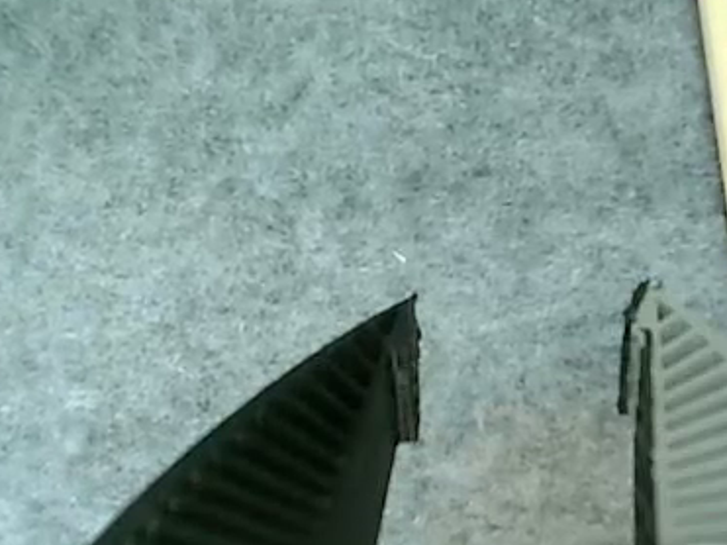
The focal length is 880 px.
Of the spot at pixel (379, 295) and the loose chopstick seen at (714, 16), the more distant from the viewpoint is the spot at pixel (379, 295).
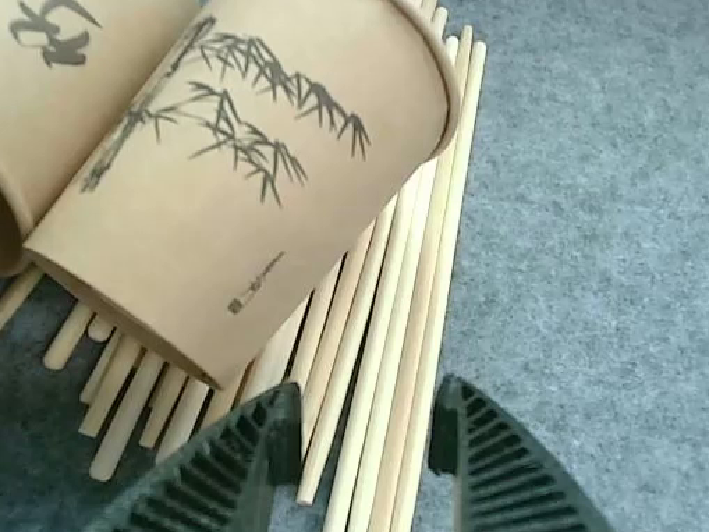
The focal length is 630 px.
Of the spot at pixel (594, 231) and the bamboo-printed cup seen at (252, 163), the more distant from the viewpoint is the spot at pixel (594, 231).
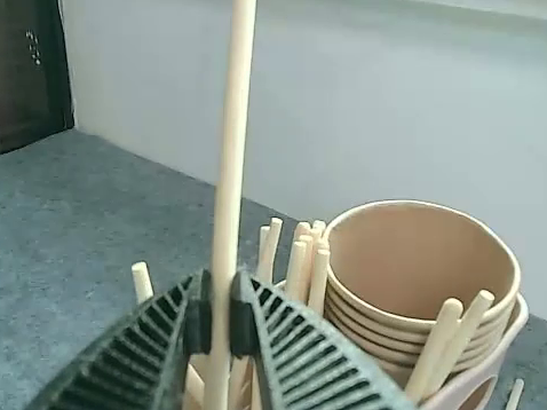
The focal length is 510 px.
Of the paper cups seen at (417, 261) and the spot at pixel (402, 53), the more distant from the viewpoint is the spot at pixel (402, 53).
